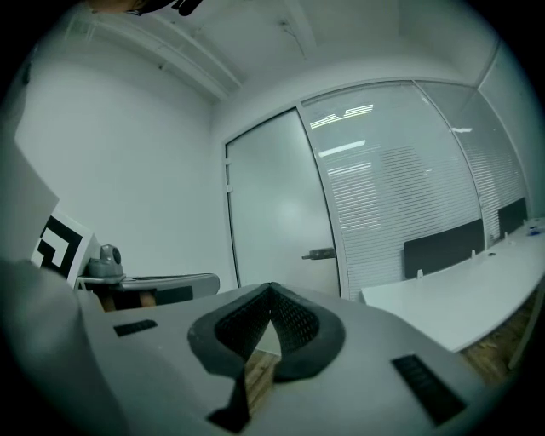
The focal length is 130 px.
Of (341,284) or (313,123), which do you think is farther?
(313,123)

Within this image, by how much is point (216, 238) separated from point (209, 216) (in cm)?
25.7

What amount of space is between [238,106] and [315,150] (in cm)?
125.7

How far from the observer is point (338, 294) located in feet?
2.49

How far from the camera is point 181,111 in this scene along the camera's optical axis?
109.8 centimetres

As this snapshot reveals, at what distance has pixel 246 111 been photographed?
1240mm

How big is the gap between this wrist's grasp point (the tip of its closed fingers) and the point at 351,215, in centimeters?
84.4

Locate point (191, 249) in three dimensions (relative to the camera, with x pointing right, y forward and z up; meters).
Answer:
(-0.740, 1.048, -0.290)

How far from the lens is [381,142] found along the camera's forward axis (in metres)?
0.67

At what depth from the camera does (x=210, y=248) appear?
1.24m

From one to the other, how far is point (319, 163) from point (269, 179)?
42.4cm

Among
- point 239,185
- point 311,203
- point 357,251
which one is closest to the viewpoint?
point 357,251

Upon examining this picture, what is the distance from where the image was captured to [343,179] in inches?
31.32

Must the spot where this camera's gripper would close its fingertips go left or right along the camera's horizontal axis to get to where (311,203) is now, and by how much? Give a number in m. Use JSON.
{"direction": "right", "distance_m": 0.289}

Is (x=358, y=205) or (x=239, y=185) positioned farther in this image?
(x=239, y=185)

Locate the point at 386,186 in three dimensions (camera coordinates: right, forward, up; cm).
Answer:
(74.7, 66.6, 21.1)

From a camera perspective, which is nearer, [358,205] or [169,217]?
[358,205]

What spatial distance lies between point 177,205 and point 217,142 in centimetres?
93.4

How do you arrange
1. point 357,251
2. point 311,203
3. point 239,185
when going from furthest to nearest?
1. point 239,185
2. point 311,203
3. point 357,251

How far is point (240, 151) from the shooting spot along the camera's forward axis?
124.4cm

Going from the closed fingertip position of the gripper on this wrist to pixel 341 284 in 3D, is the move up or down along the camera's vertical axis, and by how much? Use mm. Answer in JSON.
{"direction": "down", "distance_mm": 385}

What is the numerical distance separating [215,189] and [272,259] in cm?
95.8

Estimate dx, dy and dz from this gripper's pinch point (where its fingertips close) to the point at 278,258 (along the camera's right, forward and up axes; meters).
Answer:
(0.060, 0.873, -0.262)

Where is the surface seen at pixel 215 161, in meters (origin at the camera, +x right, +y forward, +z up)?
(-0.676, 1.380, 0.676)

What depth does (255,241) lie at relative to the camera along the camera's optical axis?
3.548 ft

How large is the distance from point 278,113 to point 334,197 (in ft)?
3.19

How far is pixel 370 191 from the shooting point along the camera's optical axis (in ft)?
2.34
